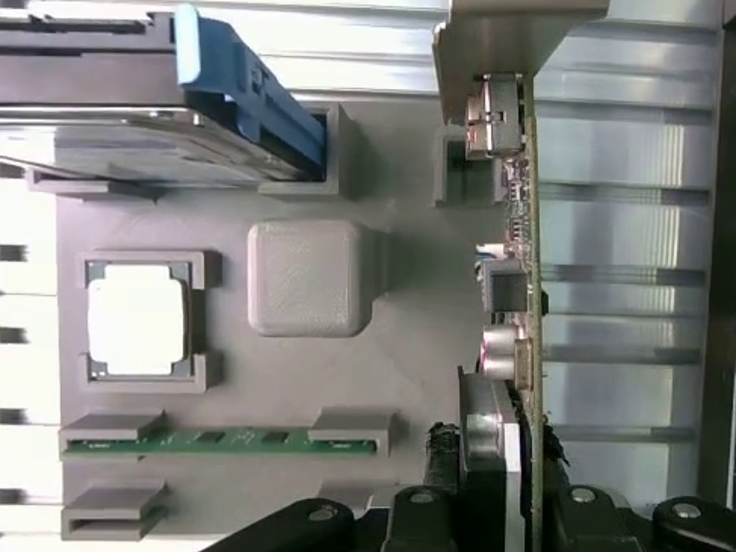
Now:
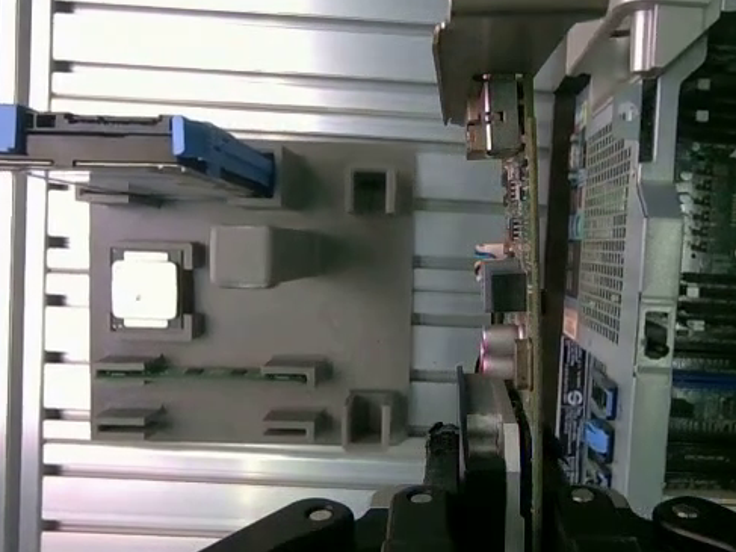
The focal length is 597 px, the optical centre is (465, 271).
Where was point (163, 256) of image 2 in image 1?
[163, 271]
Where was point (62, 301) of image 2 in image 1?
[20, 337]
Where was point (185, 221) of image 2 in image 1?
[193, 219]
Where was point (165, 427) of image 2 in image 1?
[170, 514]
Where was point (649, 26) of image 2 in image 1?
out of view
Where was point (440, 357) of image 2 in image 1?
[557, 406]
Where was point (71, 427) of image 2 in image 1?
[35, 514]
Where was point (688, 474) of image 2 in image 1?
out of view
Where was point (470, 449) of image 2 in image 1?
on the gripper
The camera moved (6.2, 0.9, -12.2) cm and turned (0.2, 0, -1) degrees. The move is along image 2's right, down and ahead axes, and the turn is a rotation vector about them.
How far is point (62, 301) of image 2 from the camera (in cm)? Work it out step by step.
Match in image 1: (20, 337)
Lens distortion: small
Corrected for the turn = (20, 337) rotated by (-0.2, 0, 1) degrees = (19, 331)
Parallax in x = 19 - 62 = -43 px
Pixels from centre = 19 - 465 = -446 px
Depth = (focal length * move right - pixels from centre * move ahead) / parallax = (597 * 6.2 - (-446) * (-12.2)) / (-43) = (3701.4 - 5441.2) / (-43) = -1739.8 / (-43) = 40.5 cm
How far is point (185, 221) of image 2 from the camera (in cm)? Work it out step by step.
Match in image 1: (193, 219)
Lens distortion: small
Corrected for the turn = (193, 219) rotated by (-0.2, 0, 1) degrees = (194, 216)
Parallax in x = 194 - 185 = 9 px, too small to triangulate
Depth by eye ≈ 40.1 cm
